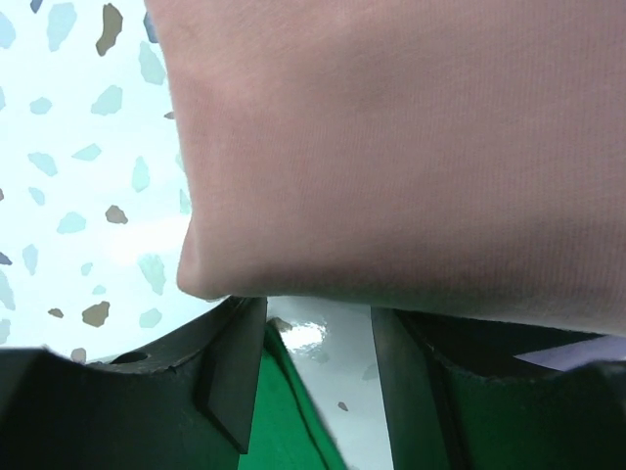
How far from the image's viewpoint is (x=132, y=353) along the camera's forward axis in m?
0.077

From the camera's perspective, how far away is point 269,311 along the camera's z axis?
16.5cm

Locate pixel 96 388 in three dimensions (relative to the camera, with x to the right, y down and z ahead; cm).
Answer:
(-2.5, 1.7, 4.3)

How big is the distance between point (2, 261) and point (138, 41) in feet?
0.427

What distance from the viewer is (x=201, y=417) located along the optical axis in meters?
0.071

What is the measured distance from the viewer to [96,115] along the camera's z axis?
0.161 m

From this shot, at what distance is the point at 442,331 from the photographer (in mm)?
92

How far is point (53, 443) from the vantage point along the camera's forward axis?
0.121ft

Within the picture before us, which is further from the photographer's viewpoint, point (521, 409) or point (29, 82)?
point (29, 82)

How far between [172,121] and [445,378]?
141 millimetres

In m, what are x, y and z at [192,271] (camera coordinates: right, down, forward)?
(-0.032, 0.008, 0.096)

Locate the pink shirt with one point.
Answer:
[411, 147]

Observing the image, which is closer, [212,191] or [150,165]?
[212,191]

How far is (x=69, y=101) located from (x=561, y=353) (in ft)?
0.692

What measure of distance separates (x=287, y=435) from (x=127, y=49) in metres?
0.179

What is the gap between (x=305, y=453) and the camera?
178 millimetres

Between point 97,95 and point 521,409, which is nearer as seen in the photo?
point 521,409

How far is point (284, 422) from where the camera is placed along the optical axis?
0.578ft
